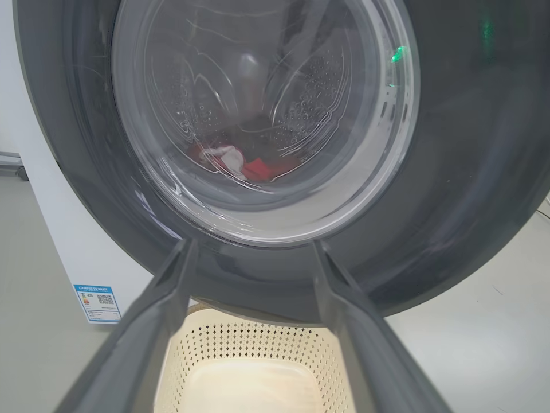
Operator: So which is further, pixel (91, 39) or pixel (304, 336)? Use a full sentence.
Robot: Comparing pixel (91, 39) with pixel (304, 336), the object at greater depth is pixel (304, 336).
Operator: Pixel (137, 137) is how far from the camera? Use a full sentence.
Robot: The camera's distance to pixel (137, 137) comes out to 33.2 cm.
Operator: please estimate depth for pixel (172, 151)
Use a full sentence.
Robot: The distance from the camera to pixel (172, 151) is 37.2 cm.
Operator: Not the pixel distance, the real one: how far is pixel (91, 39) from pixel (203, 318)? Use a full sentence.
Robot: From pixel (91, 39) to pixel (203, 318) it is 38.8 cm.
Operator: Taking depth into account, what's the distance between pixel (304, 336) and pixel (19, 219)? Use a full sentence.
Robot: The Euclidean distance from pixel (304, 336) to pixel (19, 219) measures 87.0 cm.
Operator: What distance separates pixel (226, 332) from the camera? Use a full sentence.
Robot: In this image, the depth of pixel (226, 332) is roughly 45.9 cm.
